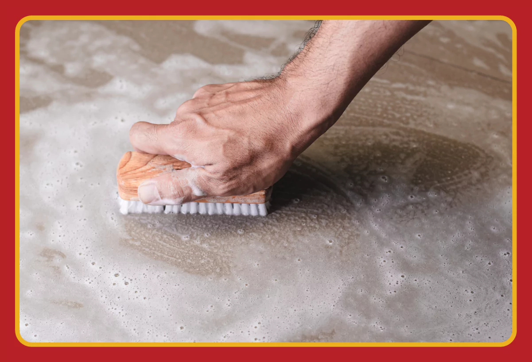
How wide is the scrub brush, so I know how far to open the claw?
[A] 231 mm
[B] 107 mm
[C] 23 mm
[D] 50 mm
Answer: D
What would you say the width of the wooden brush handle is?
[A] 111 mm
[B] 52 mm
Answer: B
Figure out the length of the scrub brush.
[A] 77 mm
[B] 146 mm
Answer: B
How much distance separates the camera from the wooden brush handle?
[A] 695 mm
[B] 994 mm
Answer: A
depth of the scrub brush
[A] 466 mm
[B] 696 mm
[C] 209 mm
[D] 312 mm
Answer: B
